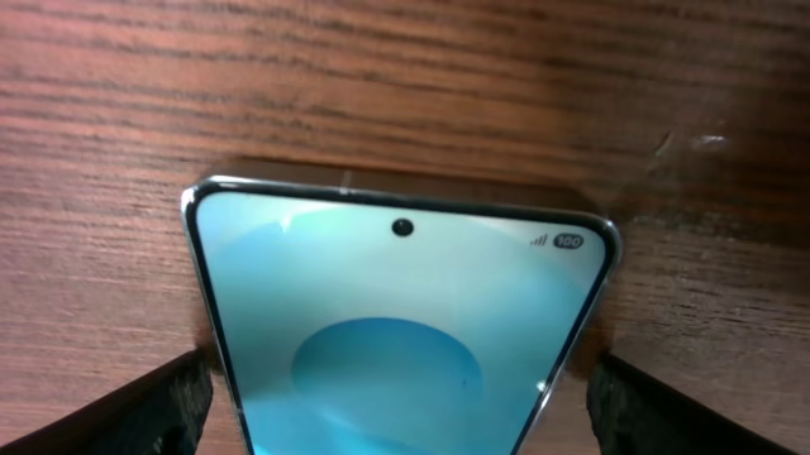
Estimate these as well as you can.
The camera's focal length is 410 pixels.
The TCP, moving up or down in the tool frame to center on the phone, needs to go 3.0 centimetres up.
